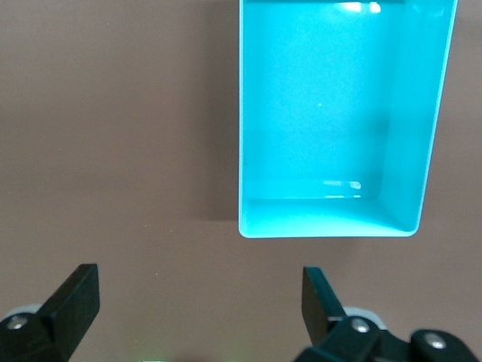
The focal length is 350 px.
- The teal bin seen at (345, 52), left or right of the fingertips, and how much?
- right: 18.4 cm
- How far forward, along the gripper's axis, is the teal bin from the tips of the jaws?
- 35.2 cm
- In the picture from the camera on the wrist, what's the up/down difference between the teal bin and the gripper's direction line?
- up: 15.7 cm
